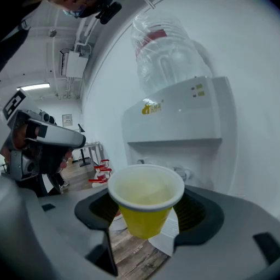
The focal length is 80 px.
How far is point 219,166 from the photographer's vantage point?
0.304ft

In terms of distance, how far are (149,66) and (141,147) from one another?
0.26 metres

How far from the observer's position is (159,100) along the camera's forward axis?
148mm

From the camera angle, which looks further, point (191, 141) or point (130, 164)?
point (130, 164)

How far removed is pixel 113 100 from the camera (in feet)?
2.86

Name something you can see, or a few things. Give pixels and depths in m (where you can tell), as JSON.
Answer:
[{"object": "cup", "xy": [146, 201]}, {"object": "taps", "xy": [183, 174], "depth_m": 0.166}, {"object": "white water dispenser", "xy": [177, 121]}]

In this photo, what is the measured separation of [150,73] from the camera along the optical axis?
0.715 feet

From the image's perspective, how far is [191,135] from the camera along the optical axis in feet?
0.38

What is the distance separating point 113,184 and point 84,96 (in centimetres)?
311.0

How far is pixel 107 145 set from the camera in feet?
3.89

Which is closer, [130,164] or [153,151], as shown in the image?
[153,151]

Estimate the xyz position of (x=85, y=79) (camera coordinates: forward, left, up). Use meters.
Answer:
(2.111, 1.806, 1.952)

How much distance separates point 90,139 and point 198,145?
2.45m

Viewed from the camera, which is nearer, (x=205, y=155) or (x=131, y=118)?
(x=205, y=155)

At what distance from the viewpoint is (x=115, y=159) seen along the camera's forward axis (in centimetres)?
105.2

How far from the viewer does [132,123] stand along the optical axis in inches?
8.84

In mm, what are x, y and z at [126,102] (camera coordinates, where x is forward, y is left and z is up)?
(700, 122, 327)

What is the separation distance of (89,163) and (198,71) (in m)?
3.31
